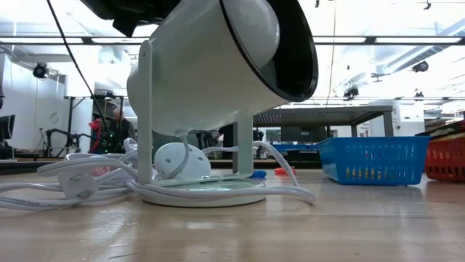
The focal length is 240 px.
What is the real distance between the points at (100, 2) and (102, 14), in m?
0.034
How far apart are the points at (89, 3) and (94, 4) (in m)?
0.010
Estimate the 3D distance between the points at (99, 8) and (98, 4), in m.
0.009
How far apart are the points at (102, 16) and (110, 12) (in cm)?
1.9
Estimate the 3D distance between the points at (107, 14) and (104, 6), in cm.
2.1
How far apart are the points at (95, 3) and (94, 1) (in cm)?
0.5
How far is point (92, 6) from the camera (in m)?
0.396
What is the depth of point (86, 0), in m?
0.385
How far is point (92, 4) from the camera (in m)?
0.391
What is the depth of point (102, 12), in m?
0.410
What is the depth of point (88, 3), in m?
0.393
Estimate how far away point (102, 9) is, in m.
0.405
